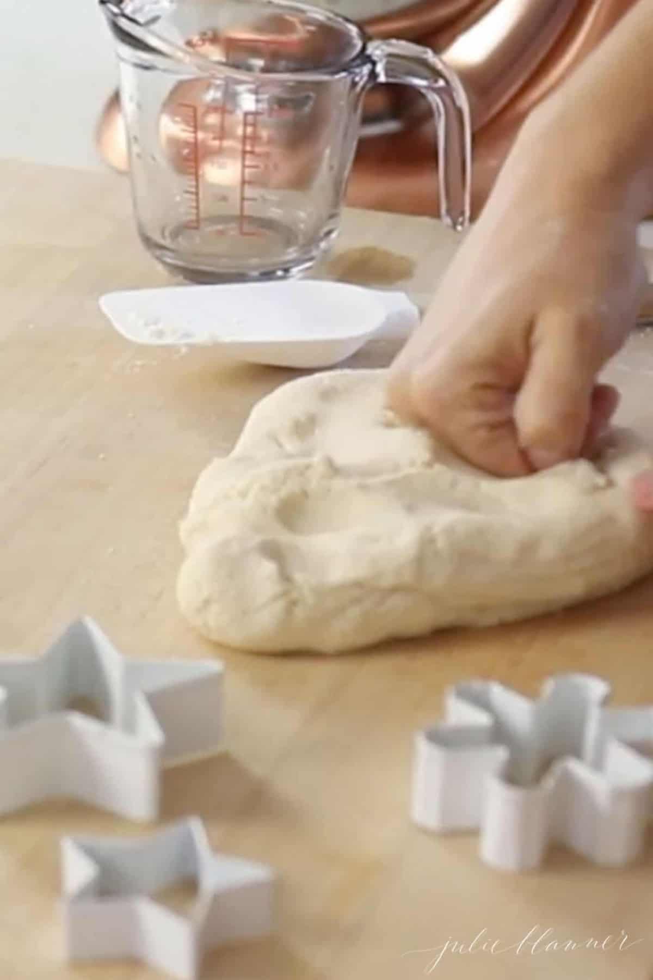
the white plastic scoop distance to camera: 85.6 centimetres
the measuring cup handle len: 7.1 centimetres
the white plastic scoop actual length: 10.9 centimetres
